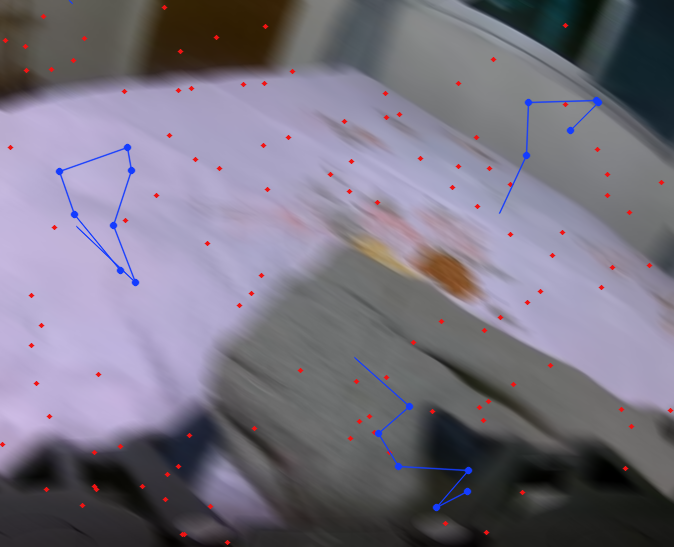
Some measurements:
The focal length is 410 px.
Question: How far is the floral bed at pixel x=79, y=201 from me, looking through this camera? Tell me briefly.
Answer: 0.211 meters.

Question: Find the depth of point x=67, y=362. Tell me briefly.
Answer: Estimated at 0.131 meters.

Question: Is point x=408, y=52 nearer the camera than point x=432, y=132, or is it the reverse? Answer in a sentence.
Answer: The nearer one is point x=432, y=132.

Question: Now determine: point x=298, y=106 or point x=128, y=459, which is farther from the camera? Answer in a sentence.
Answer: The farther one is point x=298, y=106.

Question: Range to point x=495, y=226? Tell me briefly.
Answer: Roughly 0.484 meters from the viewpoint.

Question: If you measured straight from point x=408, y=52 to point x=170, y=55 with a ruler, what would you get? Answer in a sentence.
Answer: My estimate is 1.175 meters.

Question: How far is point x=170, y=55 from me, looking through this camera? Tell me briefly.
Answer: About 1.751 meters.

